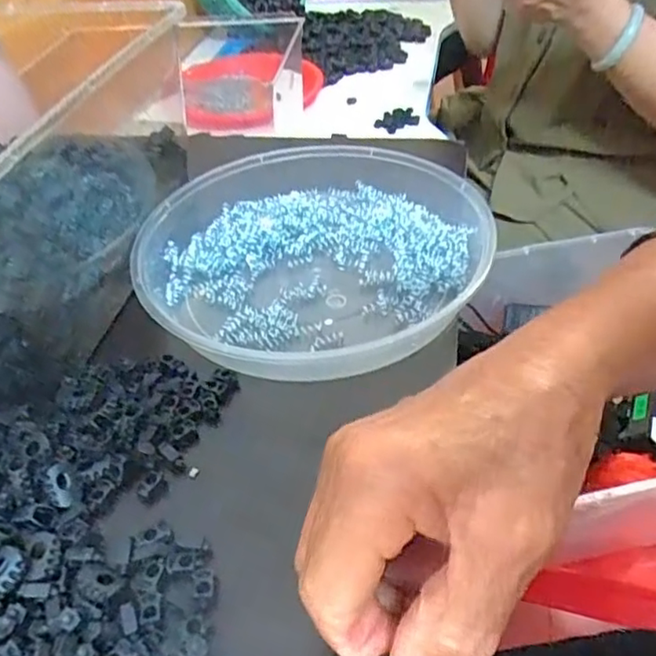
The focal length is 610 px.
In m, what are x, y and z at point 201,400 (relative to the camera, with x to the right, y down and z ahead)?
(-0.071, 0.041, 0.341)

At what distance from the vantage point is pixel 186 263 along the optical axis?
1.414 ft

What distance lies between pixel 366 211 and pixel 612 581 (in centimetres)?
39.5

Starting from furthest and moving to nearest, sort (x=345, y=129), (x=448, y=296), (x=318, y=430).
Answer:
1. (x=345, y=129)
2. (x=448, y=296)
3. (x=318, y=430)

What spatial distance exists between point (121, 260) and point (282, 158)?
0.522 ft

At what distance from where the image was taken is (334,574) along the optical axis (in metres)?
0.167

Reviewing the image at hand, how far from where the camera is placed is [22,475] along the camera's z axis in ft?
0.967

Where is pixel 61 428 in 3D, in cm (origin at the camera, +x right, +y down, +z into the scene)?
(-14.4, 5.4, 32.8)

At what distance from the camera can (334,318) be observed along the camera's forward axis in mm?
391

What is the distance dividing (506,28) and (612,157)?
0.721 feet

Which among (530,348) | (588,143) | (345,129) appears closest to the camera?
(530,348)

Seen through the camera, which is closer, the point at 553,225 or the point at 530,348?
the point at 530,348

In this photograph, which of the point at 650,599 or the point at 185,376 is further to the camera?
the point at 650,599

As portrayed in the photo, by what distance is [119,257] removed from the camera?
407 millimetres

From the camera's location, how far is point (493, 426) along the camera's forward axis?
0.565 feet

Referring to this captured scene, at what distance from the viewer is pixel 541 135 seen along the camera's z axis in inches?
31.70

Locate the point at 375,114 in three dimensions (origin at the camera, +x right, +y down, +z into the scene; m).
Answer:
(0.068, -0.307, 0.873)

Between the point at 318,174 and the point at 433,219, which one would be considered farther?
the point at 318,174

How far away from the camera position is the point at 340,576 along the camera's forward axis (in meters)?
0.167

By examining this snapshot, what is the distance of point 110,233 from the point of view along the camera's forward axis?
1.311 ft

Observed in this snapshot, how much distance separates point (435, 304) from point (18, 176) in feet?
0.839

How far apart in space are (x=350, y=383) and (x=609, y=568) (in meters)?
0.361

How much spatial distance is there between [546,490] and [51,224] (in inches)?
11.10
